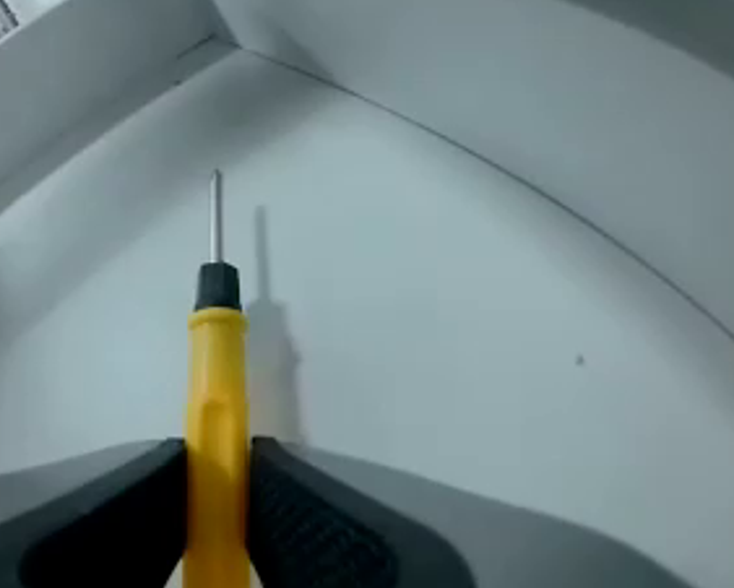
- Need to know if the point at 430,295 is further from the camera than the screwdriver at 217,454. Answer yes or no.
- Yes.
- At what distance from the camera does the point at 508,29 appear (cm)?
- About 12.1 centimeters.
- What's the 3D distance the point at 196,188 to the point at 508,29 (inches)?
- About 5.9 inches.
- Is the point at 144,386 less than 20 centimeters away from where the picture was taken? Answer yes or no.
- Yes.
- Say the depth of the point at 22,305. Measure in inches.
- About 5.7 inches.
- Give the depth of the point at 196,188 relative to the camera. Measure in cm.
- About 17.5 centimeters.
